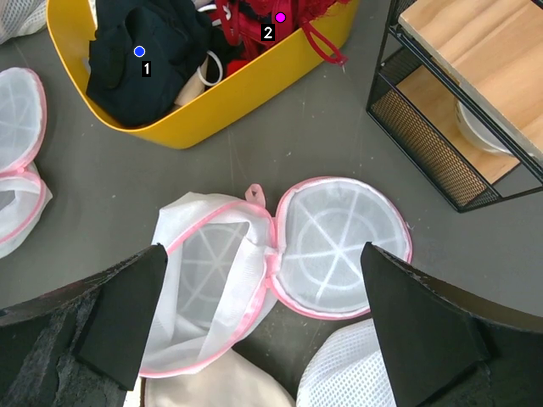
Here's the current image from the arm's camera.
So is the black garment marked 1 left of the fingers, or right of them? Left, judging by the image.
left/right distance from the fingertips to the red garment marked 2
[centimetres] It comes to 1.2 cm to the right.
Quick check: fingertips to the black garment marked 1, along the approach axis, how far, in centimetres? Around 25.0 cm forward.
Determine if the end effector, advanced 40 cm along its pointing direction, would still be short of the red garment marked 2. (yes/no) No.
